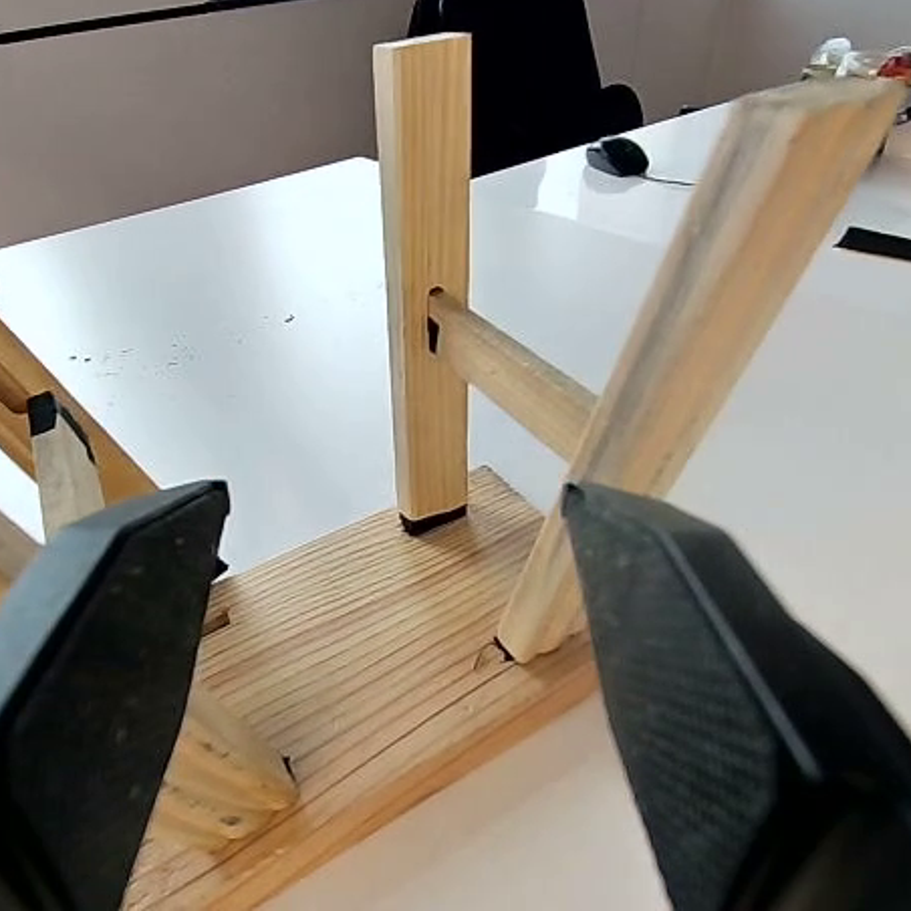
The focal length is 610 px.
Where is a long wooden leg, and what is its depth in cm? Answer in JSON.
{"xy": [422, 75], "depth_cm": 20.4}
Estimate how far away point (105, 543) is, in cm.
7.2
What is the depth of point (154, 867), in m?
0.200
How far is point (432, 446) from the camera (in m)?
0.286
